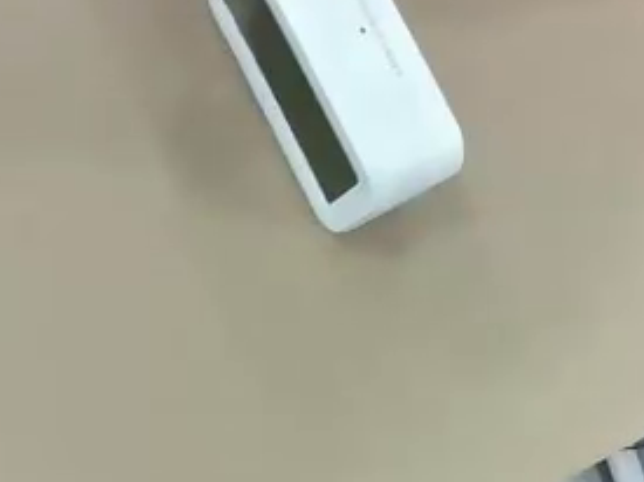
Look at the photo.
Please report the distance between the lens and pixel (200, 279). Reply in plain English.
It's roughly 37.6 cm from the lens.
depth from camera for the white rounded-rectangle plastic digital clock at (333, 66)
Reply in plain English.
Somewhere near 33.3 cm.
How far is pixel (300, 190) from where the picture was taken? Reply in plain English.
Depth: 39.7 cm.
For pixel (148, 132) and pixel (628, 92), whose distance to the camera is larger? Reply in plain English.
The more distant is pixel (628, 92).
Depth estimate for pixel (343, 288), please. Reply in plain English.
I'd say 39.3 cm.
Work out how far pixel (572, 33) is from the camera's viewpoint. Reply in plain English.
45.8 cm from the camera.
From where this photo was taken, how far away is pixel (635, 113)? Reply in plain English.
The depth is 46.1 cm.
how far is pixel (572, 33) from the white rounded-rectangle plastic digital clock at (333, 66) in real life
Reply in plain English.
About 19.1 cm, straight-line.
